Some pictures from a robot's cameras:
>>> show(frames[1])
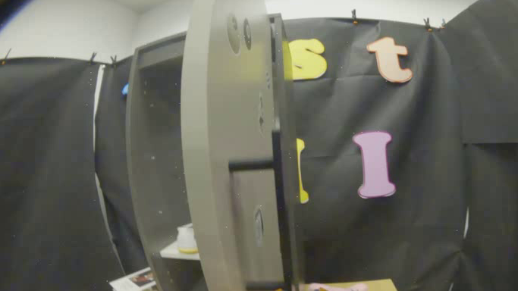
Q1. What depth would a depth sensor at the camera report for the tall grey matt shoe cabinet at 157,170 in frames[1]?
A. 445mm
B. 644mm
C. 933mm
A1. B

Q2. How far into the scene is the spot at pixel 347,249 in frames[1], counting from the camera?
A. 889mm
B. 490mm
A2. A

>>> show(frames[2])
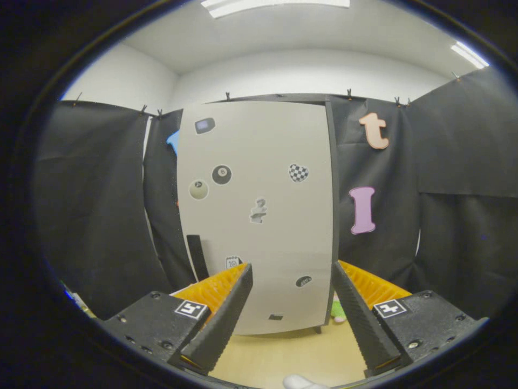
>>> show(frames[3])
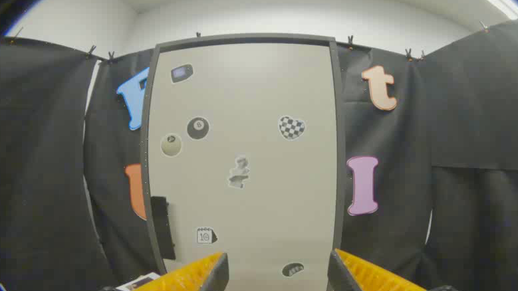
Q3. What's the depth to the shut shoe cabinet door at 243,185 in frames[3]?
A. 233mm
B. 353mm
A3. B

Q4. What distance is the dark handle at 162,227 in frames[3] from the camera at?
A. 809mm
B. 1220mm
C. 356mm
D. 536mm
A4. C

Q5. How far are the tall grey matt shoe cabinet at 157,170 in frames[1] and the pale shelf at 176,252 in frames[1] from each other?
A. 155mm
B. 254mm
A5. B

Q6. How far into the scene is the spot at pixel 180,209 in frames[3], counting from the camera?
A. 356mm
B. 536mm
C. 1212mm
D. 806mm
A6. A

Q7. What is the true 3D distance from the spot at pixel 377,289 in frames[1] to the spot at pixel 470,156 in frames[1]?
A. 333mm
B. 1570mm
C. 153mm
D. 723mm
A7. D

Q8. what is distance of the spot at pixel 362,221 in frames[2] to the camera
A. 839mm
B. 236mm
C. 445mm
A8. A

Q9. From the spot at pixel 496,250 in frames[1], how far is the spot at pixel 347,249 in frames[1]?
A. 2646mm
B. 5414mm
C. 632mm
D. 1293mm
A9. C

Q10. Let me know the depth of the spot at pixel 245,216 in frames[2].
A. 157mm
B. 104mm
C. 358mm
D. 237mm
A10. C

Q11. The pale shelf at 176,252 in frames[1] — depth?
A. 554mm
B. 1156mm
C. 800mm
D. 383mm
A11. A

